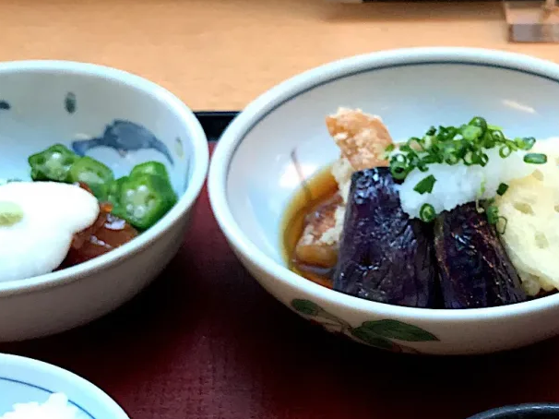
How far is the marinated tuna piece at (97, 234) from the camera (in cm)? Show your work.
Endpoints: (111, 212), (63, 267)
Physical span ≈ 2.0 cm
Span in pixels = sqrt((111 - 63)^2 + (267 - 212)^2) = 73 px
Focal length ≈ 1050 px
Distance from the camera = focal length * physical span / span in pixels = 1050 * 2.0 / 73 = 28.8 cm
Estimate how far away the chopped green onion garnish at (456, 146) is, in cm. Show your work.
Endpoints: (387, 162), (534, 139)
Physical span ≈ 4.1 cm
Span in pixels = sqrt((534 - 387)^2 + (162 - 139)^2) = 149 px
Distance from the camera = focal length * physical span / span in pixels = 1050 * 4.1 / 149 = 28.9 cm
